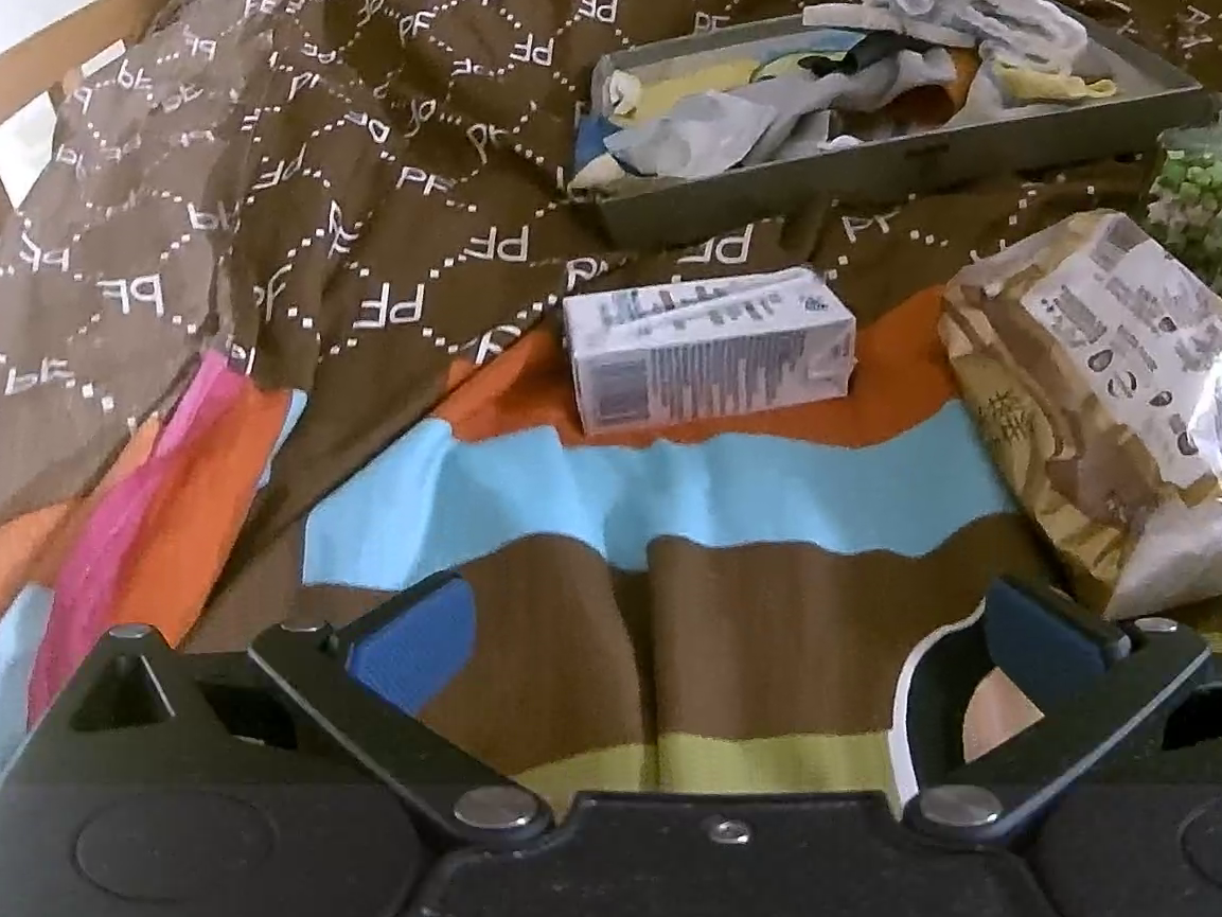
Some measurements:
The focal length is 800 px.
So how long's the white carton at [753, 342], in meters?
0.109 m.
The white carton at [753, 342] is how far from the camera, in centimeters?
30.0 cm.
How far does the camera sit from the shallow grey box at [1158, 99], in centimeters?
37.2 cm.
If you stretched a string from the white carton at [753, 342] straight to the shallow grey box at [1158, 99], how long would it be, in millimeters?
279 mm.
